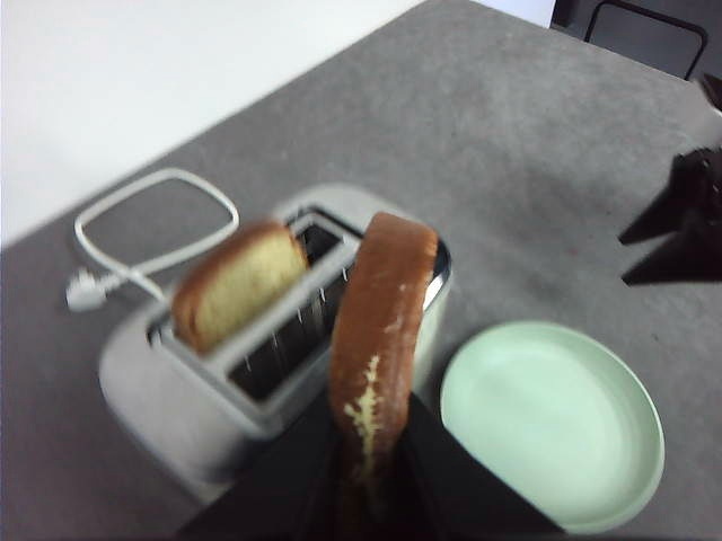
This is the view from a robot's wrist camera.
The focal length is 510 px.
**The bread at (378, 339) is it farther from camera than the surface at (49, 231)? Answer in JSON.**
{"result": false}

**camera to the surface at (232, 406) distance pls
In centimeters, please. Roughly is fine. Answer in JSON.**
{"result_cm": 32}

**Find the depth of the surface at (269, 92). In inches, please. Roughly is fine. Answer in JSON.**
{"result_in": 34}

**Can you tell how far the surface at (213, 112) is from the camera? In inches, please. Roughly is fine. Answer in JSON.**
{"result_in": 31}

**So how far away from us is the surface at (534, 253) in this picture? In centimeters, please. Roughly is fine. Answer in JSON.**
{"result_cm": 64}

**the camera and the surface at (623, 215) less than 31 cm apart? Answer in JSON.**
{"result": false}

